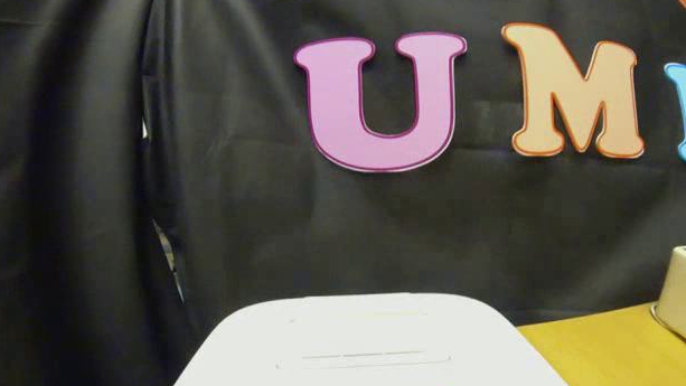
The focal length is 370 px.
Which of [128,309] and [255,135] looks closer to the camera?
[128,309]

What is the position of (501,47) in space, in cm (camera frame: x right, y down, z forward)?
(27.4, -31.0, 55.0)

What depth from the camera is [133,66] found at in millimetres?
511

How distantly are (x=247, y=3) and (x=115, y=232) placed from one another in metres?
0.532

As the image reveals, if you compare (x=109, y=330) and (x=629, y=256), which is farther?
(x=629, y=256)

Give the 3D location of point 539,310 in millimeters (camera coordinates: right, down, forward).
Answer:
(397, 254, 600)

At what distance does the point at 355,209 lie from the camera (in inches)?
24.01

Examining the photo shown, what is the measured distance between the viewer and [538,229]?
0.587 m

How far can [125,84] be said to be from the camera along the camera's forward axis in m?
0.501

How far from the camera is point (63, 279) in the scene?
394 mm

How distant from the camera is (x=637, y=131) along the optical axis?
536 mm

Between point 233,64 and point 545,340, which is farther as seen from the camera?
point 233,64

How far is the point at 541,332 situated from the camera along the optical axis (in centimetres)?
48.7

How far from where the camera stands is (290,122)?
1.989 ft

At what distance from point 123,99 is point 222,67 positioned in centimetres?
18.2

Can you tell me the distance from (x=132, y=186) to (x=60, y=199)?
0.129 m

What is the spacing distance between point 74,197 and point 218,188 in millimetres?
244
